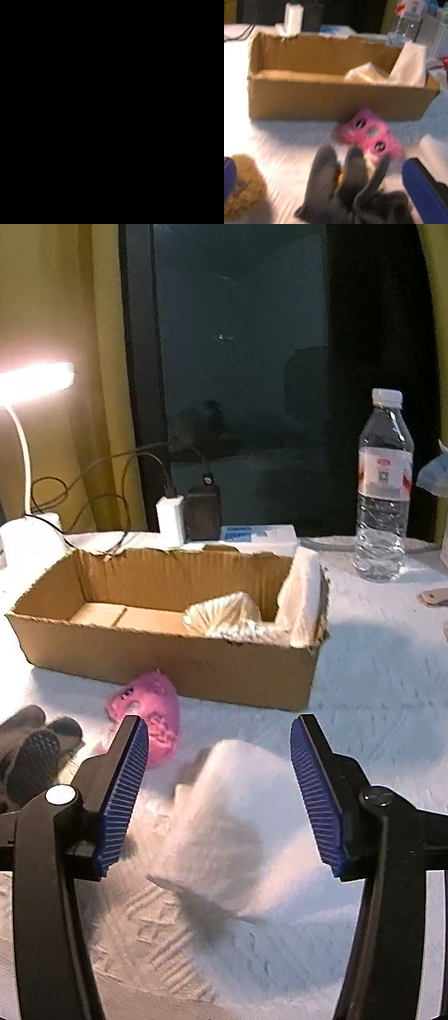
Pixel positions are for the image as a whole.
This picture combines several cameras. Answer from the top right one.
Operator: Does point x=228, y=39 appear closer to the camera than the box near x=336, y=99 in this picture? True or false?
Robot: false
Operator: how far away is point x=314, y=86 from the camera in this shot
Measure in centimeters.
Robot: 22.5 cm
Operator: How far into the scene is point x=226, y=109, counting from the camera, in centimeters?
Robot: 25.2 cm
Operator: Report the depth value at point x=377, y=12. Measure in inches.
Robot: 40.9 in
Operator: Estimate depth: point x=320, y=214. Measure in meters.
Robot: 0.151 m
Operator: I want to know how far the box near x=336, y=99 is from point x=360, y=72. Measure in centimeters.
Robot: 9.8 cm
